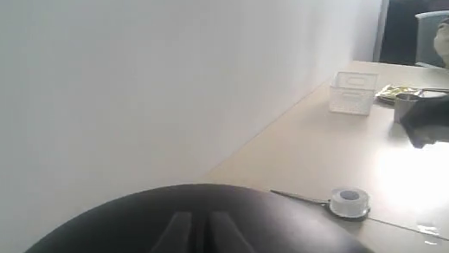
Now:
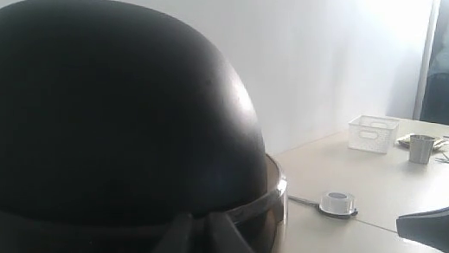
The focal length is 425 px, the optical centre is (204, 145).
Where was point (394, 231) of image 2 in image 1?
[417, 232]
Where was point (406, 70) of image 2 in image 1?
[368, 8]
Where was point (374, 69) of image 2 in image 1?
[342, 15]
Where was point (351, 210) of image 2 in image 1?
[365, 209]
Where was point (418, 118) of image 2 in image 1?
[379, 56]
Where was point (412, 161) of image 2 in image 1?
[398, 123]
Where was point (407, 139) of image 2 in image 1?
[387, 93]
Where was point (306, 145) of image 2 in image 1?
[286, 114]
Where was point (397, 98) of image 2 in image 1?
[361, 39]
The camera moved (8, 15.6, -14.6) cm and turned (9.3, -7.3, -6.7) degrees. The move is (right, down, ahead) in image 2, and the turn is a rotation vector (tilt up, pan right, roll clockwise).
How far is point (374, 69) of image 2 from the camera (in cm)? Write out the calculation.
Match in image 1: (342, 15)
Lens distortion: small
With the camera's turn undone = (342, 15) rotated by (-9.3, 7.3, 6.7) degrees = (410, 103)
Parallax in x = 410 − 374 = 36 px
Pixels from centre = 410 − 204 = 206 px
Depth = (focal length × move right − pixels from centre × move ahead) ÷ parallax = (425 × 8 − 206 × (-14.6)) ÷ 36 = (3400 − (-3007.6)) ÷ 36 = 6407.6 ÷ 36 = 178.0 cm
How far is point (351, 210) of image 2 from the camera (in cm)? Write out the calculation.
Match in image 1: (365, 209)
Lens distortion: small
With the camera's turn undone = (365, 209) rotated by (-9.3, 7.3, 6.7) degrees = (425, 312)
Parallax in y = 312 − 210 = 102 px
Pixels from centre = 312 − 145 = 167 px
Depth = (focal length × move down − pixels from centre × move ahead) ÷ parallax = (425 × 15.6 − 167 × (-14.6)) ÷ 102 = (6630 − (-2438.2)) ÷ 102 = 9068.2 ÷ 102 = 88.9 cm
